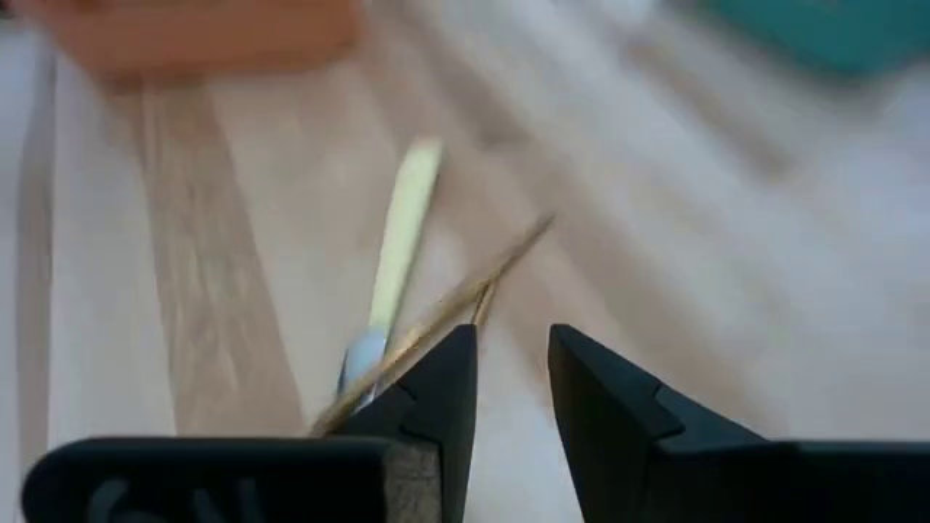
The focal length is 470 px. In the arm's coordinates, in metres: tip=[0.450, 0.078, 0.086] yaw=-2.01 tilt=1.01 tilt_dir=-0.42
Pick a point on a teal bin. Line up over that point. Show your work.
Teal bin: pixel (850, 37)
Spot straight below the gripper: (508, 452)
Error right in the image ~ 0.220 m
Error up in the image ~ 0.234 m
Image right, in the arm's axes = (cos(yaw), sin(yaw)) = (cos(-2.01), sin(-2.01)) = (-0.425, -0.905)
Image up, in the arm's axes = (-sin(yaw), cos(yaw)) = (0.905, -0.425)
Move = error right * image right + error up * image up = 0.220 * (-0.425, -0.905) + 0.234 * (0.905, -0.425) = (0.118, -0.299) m
Target = tip + move = (0.450, 0.078) + (0.118, -0.299) = (0.568, -0.221) m
Length of the move = sqrt(0.118**2 + (-0.299)**2) = 0.321 m
Lined up already (within 0.02 m)? 0.321 >= 0.02, so no
